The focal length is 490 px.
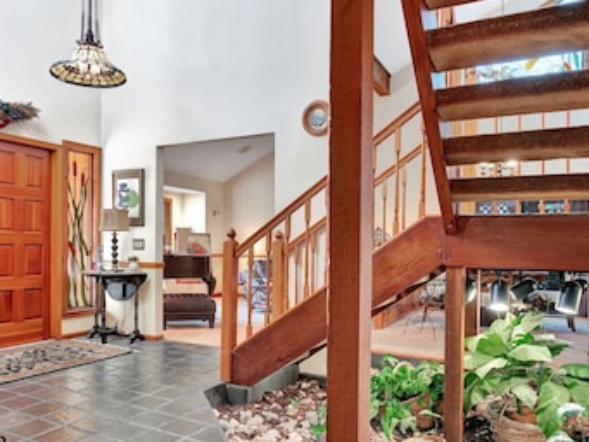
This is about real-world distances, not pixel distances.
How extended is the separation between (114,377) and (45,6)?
3800mm

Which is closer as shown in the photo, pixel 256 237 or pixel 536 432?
pixel 536 432

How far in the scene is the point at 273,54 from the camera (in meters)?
4.68

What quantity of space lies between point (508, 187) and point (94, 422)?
8.29 ft

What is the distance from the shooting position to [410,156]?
3217 mm

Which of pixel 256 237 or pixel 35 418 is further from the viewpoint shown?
pixel 256 237

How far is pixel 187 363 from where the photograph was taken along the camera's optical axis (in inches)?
159

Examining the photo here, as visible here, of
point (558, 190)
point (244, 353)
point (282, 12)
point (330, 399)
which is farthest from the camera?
point (282, 12)

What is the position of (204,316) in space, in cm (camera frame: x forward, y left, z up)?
(594, 113, -119)

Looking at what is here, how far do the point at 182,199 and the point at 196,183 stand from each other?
88 centimetres

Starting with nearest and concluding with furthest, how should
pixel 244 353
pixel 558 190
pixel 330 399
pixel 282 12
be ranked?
pixel 330 399 → pixel 558 190 → pixel 244 353 → pixel 282 12

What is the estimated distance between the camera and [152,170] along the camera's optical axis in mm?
5158

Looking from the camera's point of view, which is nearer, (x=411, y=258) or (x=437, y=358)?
(x=411, y=258)

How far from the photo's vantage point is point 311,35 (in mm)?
4512

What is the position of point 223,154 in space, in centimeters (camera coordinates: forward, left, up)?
(760, 112, 101)

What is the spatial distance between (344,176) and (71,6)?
522cm

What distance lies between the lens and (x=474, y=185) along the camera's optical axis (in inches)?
104

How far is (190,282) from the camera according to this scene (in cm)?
687

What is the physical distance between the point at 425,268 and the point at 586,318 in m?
1.06

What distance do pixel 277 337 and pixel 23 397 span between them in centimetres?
168

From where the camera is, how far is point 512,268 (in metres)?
2.72

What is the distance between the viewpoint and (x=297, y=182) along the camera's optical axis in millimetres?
4415

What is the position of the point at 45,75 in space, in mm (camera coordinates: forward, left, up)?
(4820, 2491, 1444)
